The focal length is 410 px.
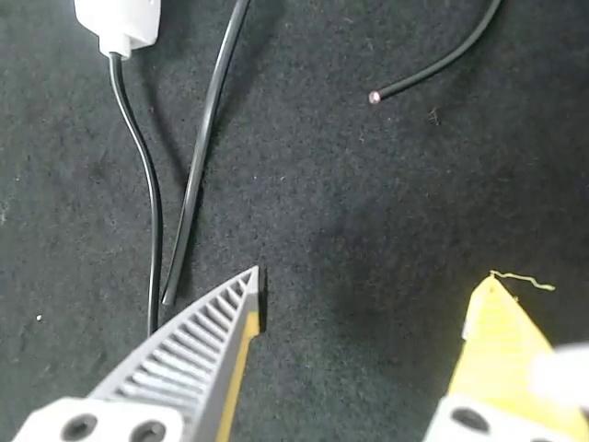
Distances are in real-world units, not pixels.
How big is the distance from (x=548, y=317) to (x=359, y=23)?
0.362 ft

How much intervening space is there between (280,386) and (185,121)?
0.350 feet

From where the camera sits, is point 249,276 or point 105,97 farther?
point 105,97

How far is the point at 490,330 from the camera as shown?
0.325 ft

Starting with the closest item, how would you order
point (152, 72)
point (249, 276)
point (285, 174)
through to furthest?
point (249, 276), point (285, 174), point (152, 72)

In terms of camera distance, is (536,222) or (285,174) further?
(285,174)

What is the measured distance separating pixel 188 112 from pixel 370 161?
7.6 centimetres

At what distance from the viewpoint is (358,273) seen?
0.452 ft

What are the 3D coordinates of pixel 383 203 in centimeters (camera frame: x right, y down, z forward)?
(3.0, -0.6, 13.7)

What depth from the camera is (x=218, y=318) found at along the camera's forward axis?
0.104 meters

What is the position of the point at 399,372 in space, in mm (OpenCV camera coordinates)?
(34, 47, 131)

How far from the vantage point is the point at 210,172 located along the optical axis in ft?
0.525

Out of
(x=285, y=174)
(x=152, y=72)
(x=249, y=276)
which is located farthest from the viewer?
(x=152, y=72)

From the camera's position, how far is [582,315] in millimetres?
115

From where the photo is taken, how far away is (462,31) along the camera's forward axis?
13.2 cm

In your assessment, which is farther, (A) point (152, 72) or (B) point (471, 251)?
(A) point (152, 72)

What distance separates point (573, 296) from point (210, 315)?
10.0 centimetres

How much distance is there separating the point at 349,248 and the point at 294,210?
2.4 centimetres

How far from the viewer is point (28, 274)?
19.0cm

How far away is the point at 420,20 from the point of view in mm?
137

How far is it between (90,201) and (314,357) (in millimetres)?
116

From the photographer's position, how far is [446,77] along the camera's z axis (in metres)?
0.133

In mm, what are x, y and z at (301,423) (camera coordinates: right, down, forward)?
(3, 68, 141)
